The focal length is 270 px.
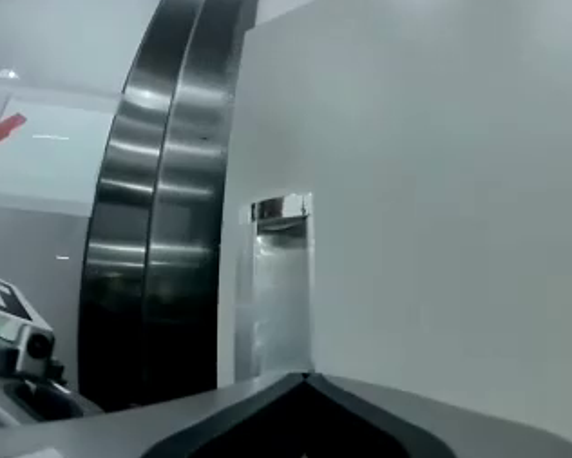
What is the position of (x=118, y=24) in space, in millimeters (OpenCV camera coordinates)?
(-368, -439, 474)

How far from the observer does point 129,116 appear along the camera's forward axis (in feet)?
1.44

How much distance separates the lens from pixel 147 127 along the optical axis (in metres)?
0.45

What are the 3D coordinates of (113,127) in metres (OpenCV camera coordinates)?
(-0.300, -0.176, 0.427)

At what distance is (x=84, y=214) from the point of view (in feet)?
1.26

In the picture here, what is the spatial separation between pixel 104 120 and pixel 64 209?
6.68 inches

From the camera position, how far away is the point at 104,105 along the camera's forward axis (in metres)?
0.43

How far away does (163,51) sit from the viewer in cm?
49.1

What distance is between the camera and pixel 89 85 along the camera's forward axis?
1.399 feet

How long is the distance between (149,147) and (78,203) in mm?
146

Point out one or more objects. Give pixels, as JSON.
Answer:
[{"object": "door", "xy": [513, 181]}, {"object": "latch plate", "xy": [277, 218]}]

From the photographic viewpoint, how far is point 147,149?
1.439 ft

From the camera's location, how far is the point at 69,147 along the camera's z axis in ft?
1.29
